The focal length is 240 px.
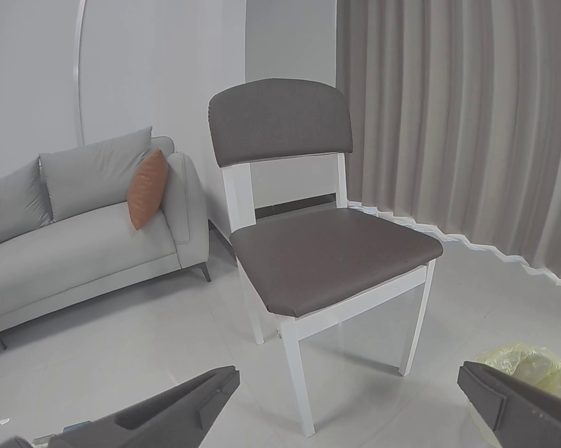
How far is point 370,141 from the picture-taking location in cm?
195.2

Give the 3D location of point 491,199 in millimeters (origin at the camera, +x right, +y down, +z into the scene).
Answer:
(1258, -189, 1101)

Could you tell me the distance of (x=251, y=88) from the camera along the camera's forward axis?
56.1 cm

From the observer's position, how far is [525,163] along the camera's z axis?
86.4 cm

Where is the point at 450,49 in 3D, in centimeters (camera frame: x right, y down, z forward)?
(102.5, -121.1, 113.9)

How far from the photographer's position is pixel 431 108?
52.89 inches

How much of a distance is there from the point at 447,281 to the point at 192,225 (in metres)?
1.250

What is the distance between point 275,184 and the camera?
7.038 feet

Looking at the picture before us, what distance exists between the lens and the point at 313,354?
72.3 centimetres

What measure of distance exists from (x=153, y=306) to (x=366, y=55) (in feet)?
7.728

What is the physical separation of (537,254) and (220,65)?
1.946 m

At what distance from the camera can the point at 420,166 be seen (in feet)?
5.133

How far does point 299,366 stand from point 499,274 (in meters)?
1.242

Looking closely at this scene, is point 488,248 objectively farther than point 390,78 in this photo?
No

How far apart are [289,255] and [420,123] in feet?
5.407

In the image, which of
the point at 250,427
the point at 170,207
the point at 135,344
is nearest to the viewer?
the point at 250,427

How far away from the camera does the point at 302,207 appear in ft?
7.524

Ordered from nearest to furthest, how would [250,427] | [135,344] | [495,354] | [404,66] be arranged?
[495,354] → [250,427] → [135,344] → [404,66]

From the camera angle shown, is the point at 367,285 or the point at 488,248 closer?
the point at 367,285

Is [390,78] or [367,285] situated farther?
[390,78]

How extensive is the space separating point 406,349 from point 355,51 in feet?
7.680

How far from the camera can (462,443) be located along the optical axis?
32.2 cm

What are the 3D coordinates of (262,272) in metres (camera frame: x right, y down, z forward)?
(-0.032, 0.082, 0.411)
